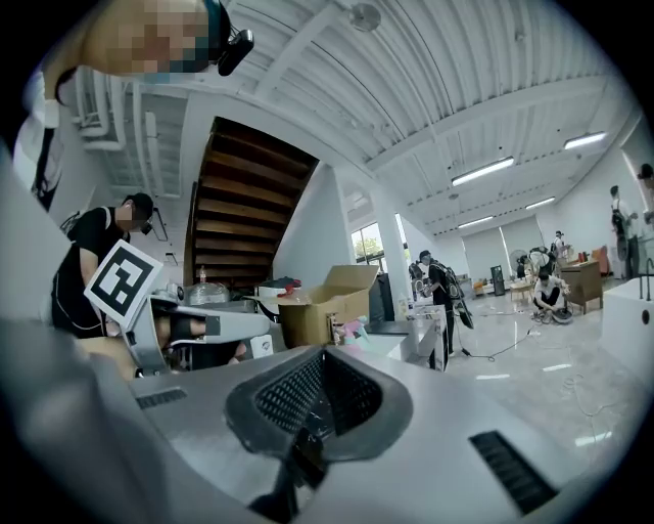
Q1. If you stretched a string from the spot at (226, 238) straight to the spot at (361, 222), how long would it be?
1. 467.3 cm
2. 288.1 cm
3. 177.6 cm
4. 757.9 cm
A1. 2. 288.1 cm

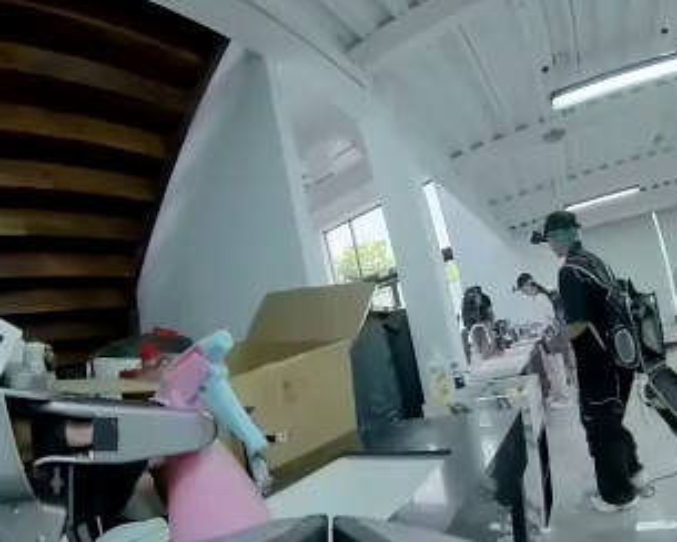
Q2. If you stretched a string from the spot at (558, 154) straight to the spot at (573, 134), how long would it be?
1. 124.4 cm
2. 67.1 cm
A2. 2. 67.1 cm

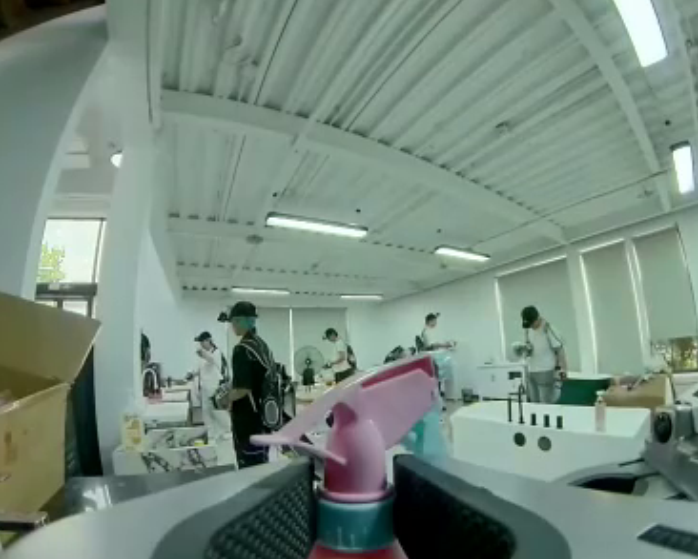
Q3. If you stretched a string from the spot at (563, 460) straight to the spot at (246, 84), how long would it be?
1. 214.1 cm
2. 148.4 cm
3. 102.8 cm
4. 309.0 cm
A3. 4. 309.0 cm

